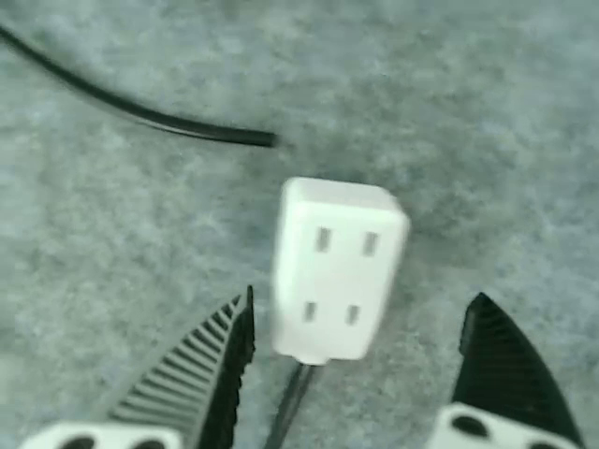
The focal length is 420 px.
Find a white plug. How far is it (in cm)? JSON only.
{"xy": [342, 233], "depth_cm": 10.6}
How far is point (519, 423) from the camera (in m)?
0.07
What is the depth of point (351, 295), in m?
0.11
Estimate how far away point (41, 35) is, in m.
0.11
